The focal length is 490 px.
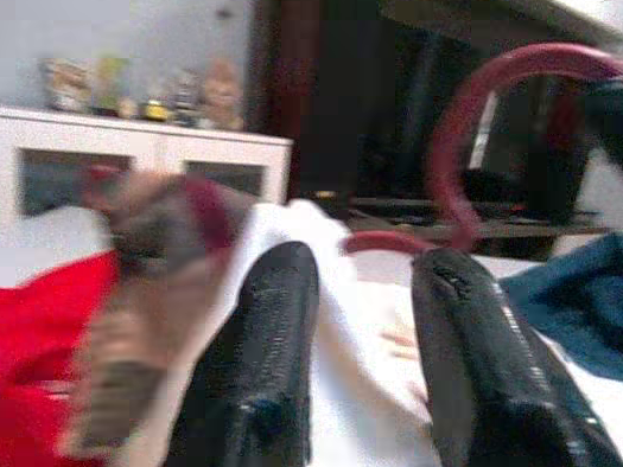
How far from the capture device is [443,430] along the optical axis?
0.073 metres

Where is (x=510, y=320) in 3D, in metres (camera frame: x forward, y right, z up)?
(0.069, 0.029, -0.013)

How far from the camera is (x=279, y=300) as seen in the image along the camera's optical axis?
0.074m

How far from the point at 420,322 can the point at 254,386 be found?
4.2cm

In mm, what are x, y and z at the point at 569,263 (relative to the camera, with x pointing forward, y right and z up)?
(657, 361, -43)

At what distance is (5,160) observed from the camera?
1023 millimetres

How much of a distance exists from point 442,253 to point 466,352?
26 mm

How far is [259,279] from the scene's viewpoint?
0.081 m

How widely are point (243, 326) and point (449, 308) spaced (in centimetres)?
3.1

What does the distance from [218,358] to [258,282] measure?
0.017 m

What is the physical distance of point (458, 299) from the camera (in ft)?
0.242

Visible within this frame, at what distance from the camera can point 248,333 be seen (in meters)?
0.068

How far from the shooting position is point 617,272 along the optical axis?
63.8 centimetres

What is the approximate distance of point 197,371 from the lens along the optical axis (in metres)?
0.065
